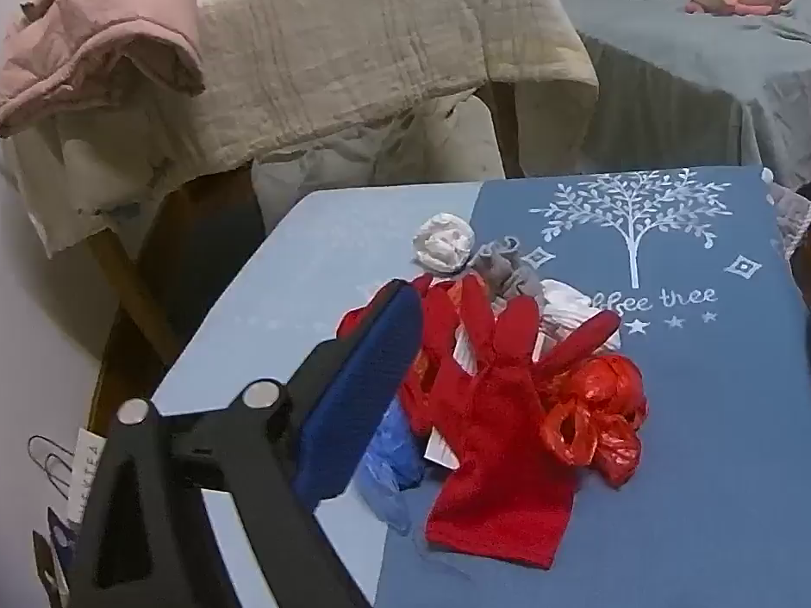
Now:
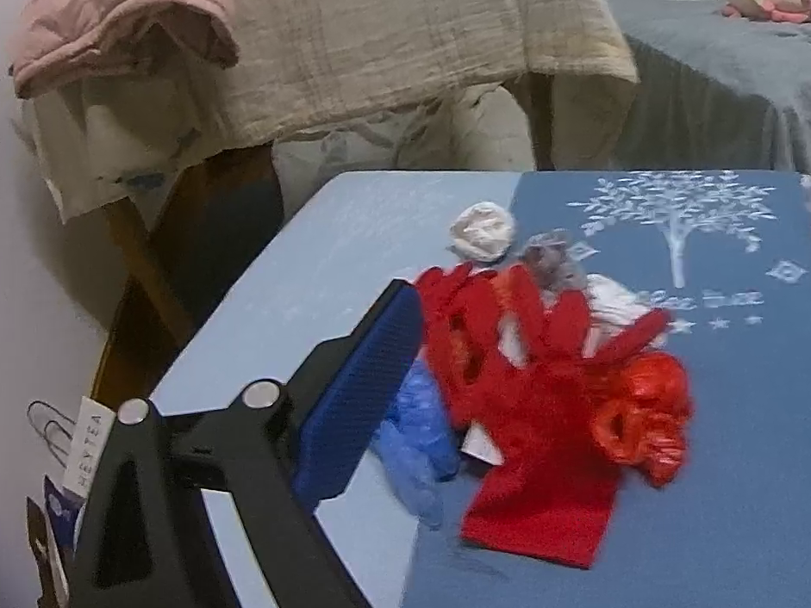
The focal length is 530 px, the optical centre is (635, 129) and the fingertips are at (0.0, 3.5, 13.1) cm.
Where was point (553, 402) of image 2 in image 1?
[505, 406]
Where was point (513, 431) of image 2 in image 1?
[468, 436]
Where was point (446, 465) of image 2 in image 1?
[408, 471]
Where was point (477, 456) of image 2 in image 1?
[437, 462]
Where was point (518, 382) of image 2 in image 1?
[470, 389]
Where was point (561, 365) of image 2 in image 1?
[510, 371]
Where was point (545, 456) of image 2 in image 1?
[499, 459]
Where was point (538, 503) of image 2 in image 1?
[496, 505]
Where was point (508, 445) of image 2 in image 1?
[464, 450]
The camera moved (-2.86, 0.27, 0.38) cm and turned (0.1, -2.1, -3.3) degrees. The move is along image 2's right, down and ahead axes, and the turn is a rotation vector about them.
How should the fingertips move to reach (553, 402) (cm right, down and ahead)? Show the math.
Same point in image 1: (505, 406)
Lens distortion: too large to triangulate
Depth ≈ 26.4 cm
Right of the camera ≈ -4.6 cm
Down from the camera ≈ 15.1 cm
Offset = (right, down, depth) - fingertips = (-4.6, 15.1, 26.4) - (0.0, 3.5, 13.1) = (-4.6, 11.6, 13.3) cm
Would closing now pinch that exact spot? no
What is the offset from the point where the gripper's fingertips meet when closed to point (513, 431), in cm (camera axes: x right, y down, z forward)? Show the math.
Same point in image 1: (468, 436)
Lens distortion: too large to triangulate
Depth ≈ 25.6 cm
Right of the camera ≈ -6.9 cm
Down from the camera ≈ 16.9 cm
Offset = (right, down, depth) - fingertips = (-6.9, 16.9, 25.6) - (0.0, 3.5, 13.1) = (-6.9, 13.4, 12.5) cm
Would closing now pinch that exact spot? no
